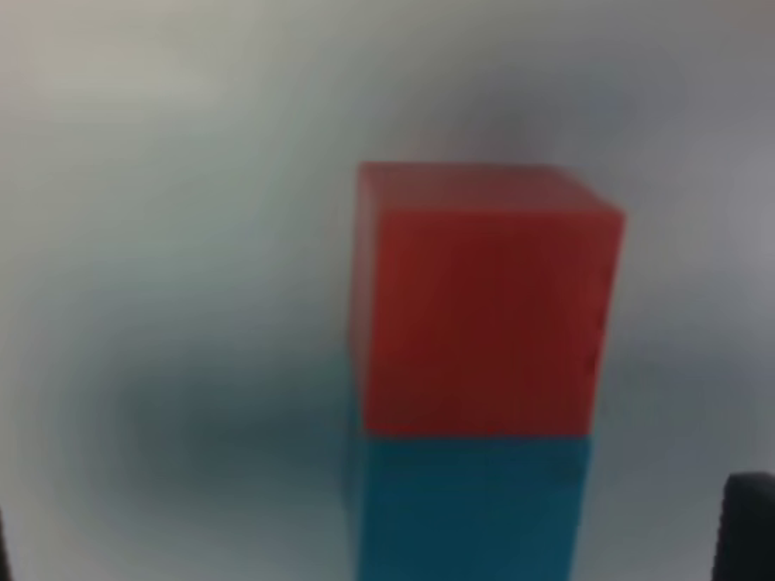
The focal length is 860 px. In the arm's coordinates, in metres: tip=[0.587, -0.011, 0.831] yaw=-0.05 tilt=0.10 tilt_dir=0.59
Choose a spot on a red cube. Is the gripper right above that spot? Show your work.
Red cube: pixel (485, 264)
Where the gripper would land: (303, 340)
Error right in the picture ≈ 0.026 m
Error up in the picture ≈ 0.029 m
Picture right, in the arm's axes = (cos(yaw), sin(yaw)) = (cos(-0.05), sin(-0.05)) = (0.999, -0.050)
Picture up, in the arm's axes = (-sin(yaw), cos(yaw)) = (0.050, 0.999)
Move = error right × picture right + error up × picture up = 0.026 × (0.999, -0.050) + 0.029 × (0.050, 0.999) = (0.027, 0.028) m
Goal = tip + move = (0.587, -0.011) + (0.027, 0.028) = (0.614, 0.017) m
Length of the move = √(0.027² + 0.028²) = 0.039 m
Lined up (within 0.02 m)? 0.039 ≥ 0.02, so no
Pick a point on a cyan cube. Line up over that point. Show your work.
Cyan cube: pixel (462, 525)
Where the gripper would land: (303, 340)
Error right in the picture ≈ 0.025 m
Error up in the picture ≈ -0.018 m
Picture right, in the arm's axes = (cos(yaw), sin(yaw)) = (cos(-0.05), sin(-0.05)) = (0.999, -0.050)
Picture up, in the arm's axes = (-sin(yaw), cos(yaw)) = (0.050, 0.999)
Move = error right × picture right + error up × picture up = 0.025 × (0.999, -0.050) + (-0.018) × (0.050, 0.999) = (0.024, -0.019) m
Goal = tip + move = (0.587, -0.011) + (0.024, -0.019) = (0.611, -0.030) m
Length of the move = √(0.024² + (-0.019)²) = 0.031 m
Lined up to begin with (within 0.02 m)? 0.031 ≥ 0.02, so no
